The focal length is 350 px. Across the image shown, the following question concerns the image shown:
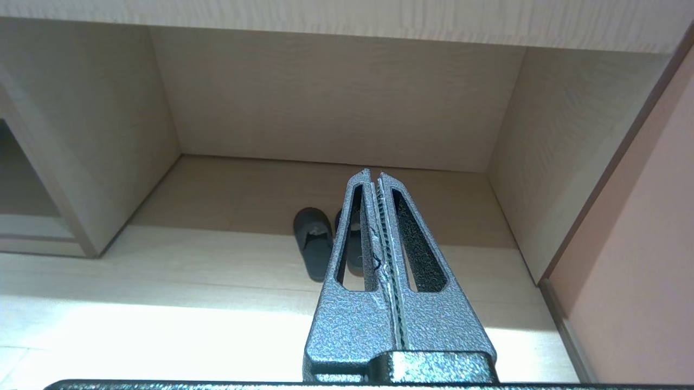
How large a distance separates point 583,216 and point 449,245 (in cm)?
36.0

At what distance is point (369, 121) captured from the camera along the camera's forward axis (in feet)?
4.00

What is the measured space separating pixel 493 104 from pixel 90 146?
1.18 m

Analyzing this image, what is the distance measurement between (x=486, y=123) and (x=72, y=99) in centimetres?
118.2

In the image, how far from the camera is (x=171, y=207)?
1102 mm

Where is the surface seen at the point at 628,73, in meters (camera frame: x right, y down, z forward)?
(0.506, -0.220, 0.627)

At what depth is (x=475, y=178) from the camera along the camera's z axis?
4.234 ft

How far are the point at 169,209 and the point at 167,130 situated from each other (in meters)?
0.31

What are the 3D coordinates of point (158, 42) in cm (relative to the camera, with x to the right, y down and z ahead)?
(-60.1, -48.2, 109.6)

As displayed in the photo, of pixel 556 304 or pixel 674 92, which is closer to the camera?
pixel 674 92

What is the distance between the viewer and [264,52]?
3.607ft

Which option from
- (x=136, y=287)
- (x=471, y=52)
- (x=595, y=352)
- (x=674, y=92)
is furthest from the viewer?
(x=471, y=52)

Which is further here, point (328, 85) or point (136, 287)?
point (328, 85)

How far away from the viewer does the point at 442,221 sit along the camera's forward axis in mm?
1101

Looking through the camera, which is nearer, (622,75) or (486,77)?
(622,75)

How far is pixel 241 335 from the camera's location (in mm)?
792

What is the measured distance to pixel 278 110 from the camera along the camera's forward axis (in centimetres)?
121.0

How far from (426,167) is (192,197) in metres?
0.83

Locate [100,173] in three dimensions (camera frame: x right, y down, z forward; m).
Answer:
(-0.652, -0.056, 0.910)

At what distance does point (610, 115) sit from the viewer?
2.199 ft

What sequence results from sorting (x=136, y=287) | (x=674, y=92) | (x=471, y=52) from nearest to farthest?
(x=674, y=92) → (x=136, y=287) → (x=471, y=52)

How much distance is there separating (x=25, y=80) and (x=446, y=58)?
1.04 m

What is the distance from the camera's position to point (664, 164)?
1.847 feet
